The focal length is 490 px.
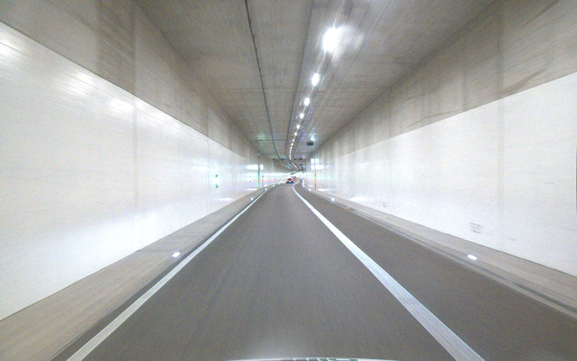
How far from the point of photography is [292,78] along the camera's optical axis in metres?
18.2

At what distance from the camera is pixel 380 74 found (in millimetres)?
17472

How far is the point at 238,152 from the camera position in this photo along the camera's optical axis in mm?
33868

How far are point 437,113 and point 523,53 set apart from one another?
16.3 ft

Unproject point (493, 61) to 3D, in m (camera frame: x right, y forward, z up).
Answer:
(4.28, 10.38, 2.36)

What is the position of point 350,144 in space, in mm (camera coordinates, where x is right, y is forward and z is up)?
(3718, 31679, 2070)

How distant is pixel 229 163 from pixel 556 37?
21580 millimetres

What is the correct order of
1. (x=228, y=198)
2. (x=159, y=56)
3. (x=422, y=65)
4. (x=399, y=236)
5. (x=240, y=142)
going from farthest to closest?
1. (x=240, y=142)
2. (x=228, y=198)
3. (x=422, y=65)
4. (x=399, y=236)
5. (x=159, y=56)

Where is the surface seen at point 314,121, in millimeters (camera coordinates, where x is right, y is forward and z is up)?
(1422, 32353, 3549)

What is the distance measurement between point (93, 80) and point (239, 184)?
27389 mm

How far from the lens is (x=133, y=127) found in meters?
9.67

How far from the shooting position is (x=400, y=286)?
6.86 m

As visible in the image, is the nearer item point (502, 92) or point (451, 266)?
point (451, 266)

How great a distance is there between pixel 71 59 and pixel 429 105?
10772mm

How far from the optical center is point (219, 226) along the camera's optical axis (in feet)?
48.1

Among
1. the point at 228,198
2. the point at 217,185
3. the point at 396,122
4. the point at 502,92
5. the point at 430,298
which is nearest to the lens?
the point at 430,298

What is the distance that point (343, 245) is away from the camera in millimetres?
10985

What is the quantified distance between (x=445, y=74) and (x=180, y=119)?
7601 mm

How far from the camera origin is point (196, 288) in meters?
6.65

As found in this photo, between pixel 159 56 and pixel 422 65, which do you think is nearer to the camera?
pixel 159 56

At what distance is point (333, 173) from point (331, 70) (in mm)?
25833

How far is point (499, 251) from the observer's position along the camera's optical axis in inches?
387

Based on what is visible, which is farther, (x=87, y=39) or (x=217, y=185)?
(x=217, y=185)
